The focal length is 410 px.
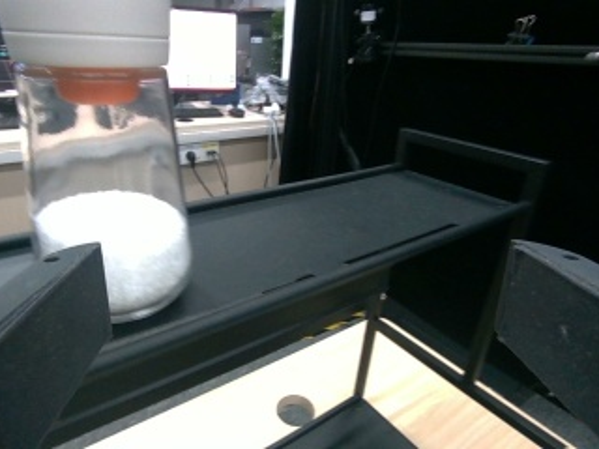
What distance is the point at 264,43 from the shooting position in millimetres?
2007

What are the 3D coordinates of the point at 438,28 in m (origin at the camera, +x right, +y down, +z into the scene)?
(0.373, -0.527, 1.120)

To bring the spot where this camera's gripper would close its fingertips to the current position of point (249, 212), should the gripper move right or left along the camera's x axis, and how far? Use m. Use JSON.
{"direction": "left", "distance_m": 0.038}

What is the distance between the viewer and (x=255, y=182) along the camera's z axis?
1.838 m

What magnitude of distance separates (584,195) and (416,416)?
2.447 feet

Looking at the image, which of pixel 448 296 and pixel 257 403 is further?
pixel 448 296

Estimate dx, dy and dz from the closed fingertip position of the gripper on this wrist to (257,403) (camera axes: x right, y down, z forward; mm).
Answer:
(-56, 221, 401)

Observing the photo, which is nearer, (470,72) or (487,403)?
(487,403)

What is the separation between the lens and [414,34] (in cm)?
116.8

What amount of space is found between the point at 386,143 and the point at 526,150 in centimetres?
42.6

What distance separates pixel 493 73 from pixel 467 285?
57.9cm

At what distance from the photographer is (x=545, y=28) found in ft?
3.163

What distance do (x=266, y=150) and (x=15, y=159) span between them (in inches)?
37.97

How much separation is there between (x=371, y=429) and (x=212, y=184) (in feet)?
4.466

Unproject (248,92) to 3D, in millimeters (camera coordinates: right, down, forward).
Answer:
(-259, -655, 2005)

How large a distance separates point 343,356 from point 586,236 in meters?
0.730

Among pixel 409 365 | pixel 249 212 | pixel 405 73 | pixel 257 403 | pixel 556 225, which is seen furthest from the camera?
pixel 405 73

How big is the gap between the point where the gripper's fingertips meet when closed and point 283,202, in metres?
0.209

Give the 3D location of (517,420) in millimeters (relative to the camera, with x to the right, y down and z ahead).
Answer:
(259, 233, 501)

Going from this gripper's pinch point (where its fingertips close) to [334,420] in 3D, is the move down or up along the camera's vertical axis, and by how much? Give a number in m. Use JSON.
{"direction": "down", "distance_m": 0.230}

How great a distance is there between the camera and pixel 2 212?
49.46 inches

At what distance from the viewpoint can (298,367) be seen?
579 mm

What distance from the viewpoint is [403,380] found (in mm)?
580

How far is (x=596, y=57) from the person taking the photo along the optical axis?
0.897m

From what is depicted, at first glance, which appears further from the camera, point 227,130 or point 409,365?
point 227,130

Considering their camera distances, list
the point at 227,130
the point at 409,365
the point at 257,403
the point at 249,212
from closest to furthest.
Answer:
the point at 249,212 → the point at 257,403 → the point at 409,365 → the point at 227,130

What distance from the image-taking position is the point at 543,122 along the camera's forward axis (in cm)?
101.6
